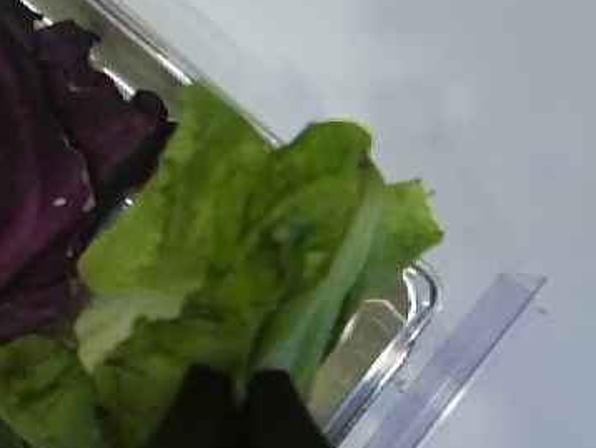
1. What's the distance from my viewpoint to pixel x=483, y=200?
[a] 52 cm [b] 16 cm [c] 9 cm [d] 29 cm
d
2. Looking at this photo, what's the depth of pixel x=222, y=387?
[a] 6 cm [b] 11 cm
b
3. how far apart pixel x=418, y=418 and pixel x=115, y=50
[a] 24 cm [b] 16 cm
b
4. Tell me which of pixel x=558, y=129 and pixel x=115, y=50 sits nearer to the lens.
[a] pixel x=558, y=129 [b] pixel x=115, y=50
b
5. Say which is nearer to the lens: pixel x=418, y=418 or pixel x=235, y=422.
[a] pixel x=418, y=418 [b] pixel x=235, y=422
b
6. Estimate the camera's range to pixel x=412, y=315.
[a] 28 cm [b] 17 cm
a
